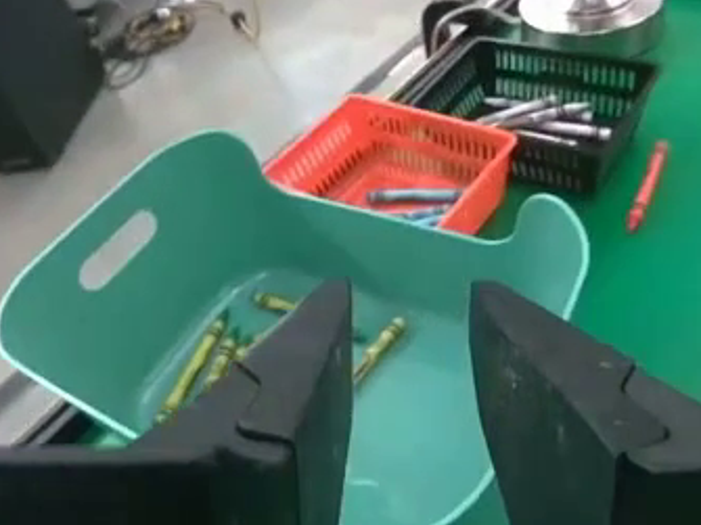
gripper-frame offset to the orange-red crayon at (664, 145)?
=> Go 21.5 centimeters to the right, 8.1 centimeters down and 37.6 centimeters forward.
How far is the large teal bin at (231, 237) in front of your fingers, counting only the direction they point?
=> 33.3 centimeters along the approach axis.
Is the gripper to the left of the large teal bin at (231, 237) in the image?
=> No.
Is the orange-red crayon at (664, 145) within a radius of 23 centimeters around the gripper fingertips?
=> No.
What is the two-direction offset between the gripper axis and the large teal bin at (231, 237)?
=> The sideways and vertical offset from the gripper's axis to the large teal bin at (231, 237) is 9.4 centimeters to the left and 13.5 centimeters down.
